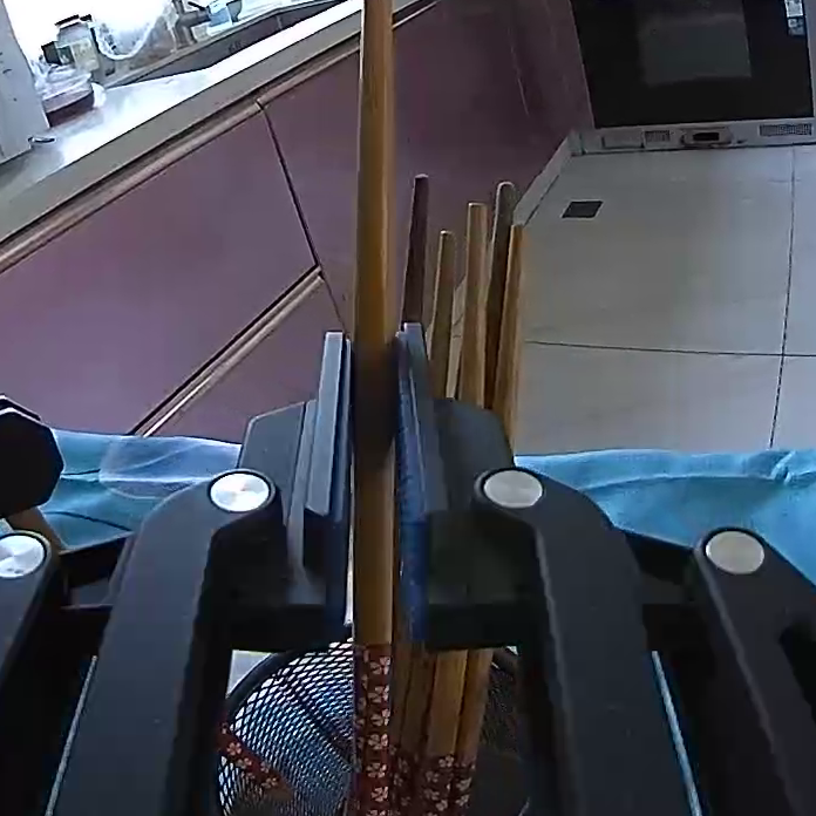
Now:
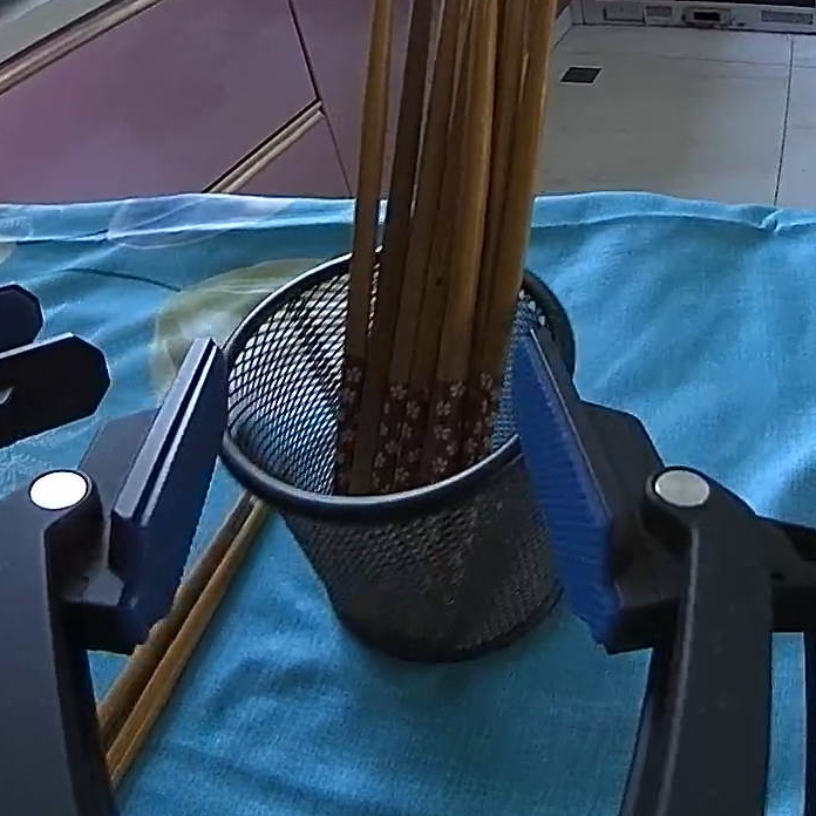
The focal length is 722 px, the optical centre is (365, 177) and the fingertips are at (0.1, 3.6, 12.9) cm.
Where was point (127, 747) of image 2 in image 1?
out of view
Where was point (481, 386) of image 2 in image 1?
[463, 765]
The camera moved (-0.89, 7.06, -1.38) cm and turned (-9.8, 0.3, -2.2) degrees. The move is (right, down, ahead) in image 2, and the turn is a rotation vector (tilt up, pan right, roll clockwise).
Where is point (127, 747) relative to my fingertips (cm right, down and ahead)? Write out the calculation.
Same point in image 1: out of view, so can't triangulate
Depth ≈ 16.3 cm
Right of the camera ≈ -7.4 cm
Down from the camera ≈ 17.8 cm
Offset = (right, down, depth) − fingertips = (-7.4, 17.8, 16.3) − (0.1, 3.6, 12.9) = (-7.5, 14.2, 3.4) cm
Would closing now pinch that exact spot? no
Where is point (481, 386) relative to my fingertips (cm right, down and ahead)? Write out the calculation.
Same point in image 1: (463, 765)
Lens distortion: too large to triangulate
Depth ≈ 17.3 cm
Right of the camera ≈ 2.9 cm
Down from the camera ≈ 5.2 cm
Offset = (right, down, depth) − fingertips = (2.9, 5.2, 17.3) − (0.1, 3.6, 12.9) = (2.8, 1.6, 4.4) cm
Would closing now pinch that exact spot? no
